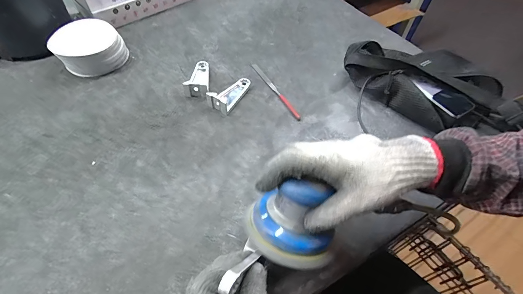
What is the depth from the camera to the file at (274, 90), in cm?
55.7
